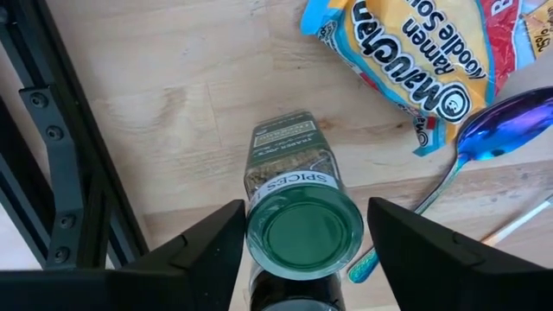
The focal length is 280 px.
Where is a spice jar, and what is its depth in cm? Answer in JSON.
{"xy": [298, 203], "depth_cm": 9.8}
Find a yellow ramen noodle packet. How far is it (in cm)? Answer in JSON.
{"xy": [428, 52], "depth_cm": 13.5}
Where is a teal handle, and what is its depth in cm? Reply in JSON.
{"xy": [364, 264], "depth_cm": 24.6}
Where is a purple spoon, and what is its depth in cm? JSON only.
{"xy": [492, 142], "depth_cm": 18.5}
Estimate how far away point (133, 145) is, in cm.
20.4
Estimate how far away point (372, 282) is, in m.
0.255
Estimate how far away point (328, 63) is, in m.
0.180
